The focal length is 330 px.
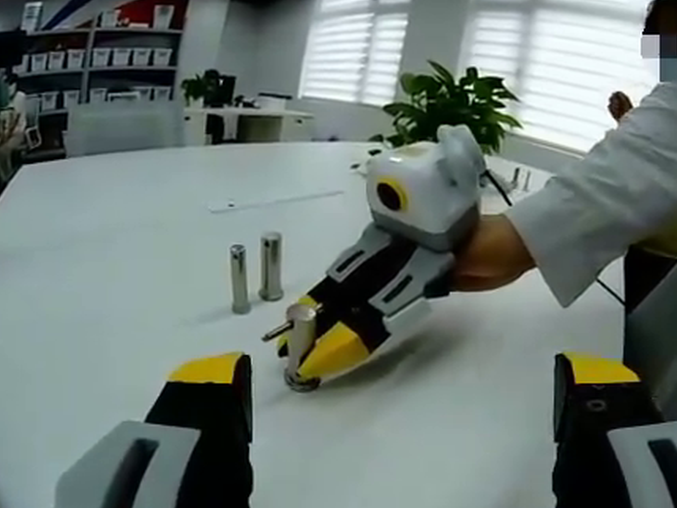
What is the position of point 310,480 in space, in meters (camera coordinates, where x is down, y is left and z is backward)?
(0.130, 0.022, -0.159)

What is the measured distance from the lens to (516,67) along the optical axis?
1976 mm

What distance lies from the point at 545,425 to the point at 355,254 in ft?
0.656

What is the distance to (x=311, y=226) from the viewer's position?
0.506 metres

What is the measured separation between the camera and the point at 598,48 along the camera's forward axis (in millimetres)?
1451

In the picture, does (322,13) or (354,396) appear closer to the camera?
(354,396)

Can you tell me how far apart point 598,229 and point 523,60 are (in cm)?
251.9

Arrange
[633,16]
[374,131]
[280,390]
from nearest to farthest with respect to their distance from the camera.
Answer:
[280,390] → [633,16] → [374,131]

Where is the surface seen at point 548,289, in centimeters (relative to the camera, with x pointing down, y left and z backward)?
(5.5, -27.5, -37.9)

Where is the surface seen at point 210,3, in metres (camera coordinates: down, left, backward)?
(-3.687, 2.198, -3.804)

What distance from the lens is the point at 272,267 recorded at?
1.010 ft

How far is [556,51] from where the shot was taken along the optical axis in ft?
5.584

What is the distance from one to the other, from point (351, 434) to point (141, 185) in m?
0.613

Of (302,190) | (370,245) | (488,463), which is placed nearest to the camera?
(488,463)

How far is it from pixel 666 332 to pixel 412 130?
2.627 feet

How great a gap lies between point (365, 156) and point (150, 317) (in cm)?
98.8

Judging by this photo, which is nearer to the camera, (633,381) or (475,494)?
(633,381)

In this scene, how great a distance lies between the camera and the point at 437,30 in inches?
93.33

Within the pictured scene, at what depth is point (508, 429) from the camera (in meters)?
0.190

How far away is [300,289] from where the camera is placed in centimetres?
34.5

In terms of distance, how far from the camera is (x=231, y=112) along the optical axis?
2897 mm

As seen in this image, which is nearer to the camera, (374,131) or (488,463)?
(488,463)

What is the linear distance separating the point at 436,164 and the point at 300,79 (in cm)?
435.2
